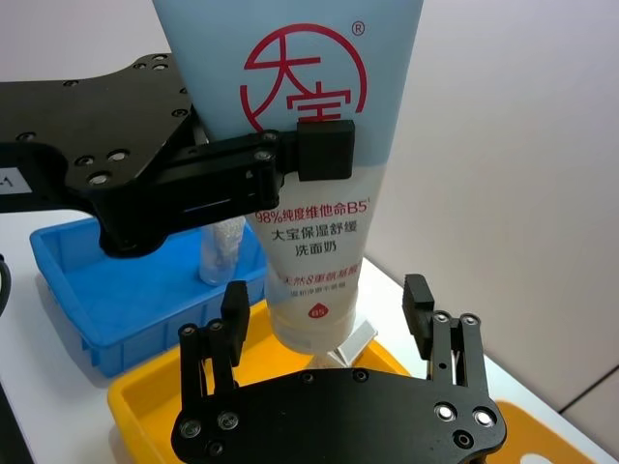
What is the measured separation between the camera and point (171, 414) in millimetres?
369

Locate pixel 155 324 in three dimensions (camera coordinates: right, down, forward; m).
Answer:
(-0.150, 0.090, 0.366)

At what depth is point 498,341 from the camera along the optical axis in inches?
21.42

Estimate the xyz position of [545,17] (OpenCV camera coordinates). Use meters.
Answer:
(0.238, -0.217, 0.381)

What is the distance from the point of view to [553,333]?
48.5cm

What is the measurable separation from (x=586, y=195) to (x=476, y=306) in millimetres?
214

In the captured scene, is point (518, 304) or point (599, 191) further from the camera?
point (518, 304)

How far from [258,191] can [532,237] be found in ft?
1.506

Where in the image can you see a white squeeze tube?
[308, 185]

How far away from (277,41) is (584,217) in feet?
1.466

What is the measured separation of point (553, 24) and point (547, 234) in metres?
0.225

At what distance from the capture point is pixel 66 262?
18.14 inches

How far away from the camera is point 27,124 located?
3.93 inches

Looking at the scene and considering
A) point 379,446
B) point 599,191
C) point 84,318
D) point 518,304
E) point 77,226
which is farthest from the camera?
point 518,304

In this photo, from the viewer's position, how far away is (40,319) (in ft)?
1.348

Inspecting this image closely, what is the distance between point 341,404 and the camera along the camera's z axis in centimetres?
10.7

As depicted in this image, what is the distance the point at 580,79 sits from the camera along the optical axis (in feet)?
1.236

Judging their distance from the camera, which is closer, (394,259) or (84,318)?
(84,318)
